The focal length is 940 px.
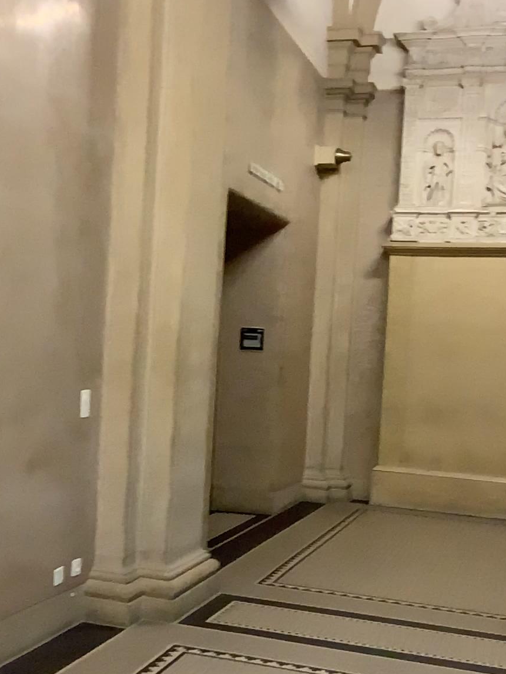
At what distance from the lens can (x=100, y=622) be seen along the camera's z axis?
4.81 metres

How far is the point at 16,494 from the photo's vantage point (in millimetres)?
4346

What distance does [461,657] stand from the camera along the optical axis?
457cm

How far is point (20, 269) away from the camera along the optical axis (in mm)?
4286

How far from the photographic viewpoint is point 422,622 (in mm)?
4955

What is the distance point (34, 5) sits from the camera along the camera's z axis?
430 cm

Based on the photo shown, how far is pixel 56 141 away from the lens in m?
4.57

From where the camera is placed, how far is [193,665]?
428 cm
